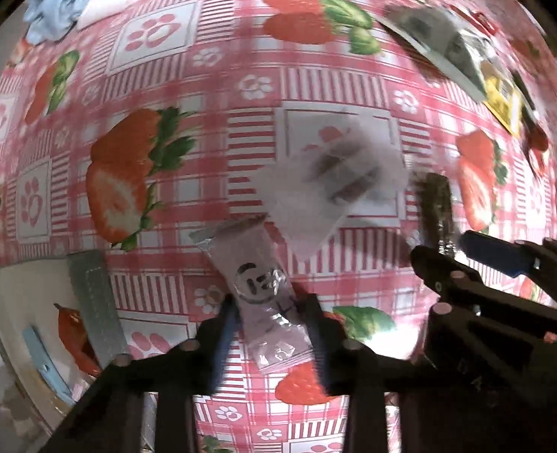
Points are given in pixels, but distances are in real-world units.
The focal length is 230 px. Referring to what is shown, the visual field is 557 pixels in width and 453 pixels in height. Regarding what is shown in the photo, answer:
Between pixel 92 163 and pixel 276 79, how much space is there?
4.98 inches

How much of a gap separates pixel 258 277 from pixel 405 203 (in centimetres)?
9.2

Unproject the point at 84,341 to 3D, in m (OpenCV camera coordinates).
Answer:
(-0.117, 0.068, 0.090)

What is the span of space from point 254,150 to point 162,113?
0.202 feet

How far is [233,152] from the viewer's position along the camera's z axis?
0.379 ft

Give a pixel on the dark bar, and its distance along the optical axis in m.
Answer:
(436, 205), 0.120 m

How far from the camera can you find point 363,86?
0.380 ft

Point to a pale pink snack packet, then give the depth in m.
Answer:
[264, 298], 0.111 m

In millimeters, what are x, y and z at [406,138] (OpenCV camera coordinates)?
(77, -54, 118)

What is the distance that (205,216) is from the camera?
4.58 inches

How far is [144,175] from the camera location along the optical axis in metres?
0.114

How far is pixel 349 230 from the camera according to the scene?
0.119 metres

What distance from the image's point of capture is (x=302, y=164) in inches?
4.60

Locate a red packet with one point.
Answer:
[72,333]

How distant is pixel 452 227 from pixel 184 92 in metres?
0.186

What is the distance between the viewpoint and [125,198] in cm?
11.4

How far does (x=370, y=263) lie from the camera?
0.121 m

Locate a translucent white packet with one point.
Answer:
(332,181)
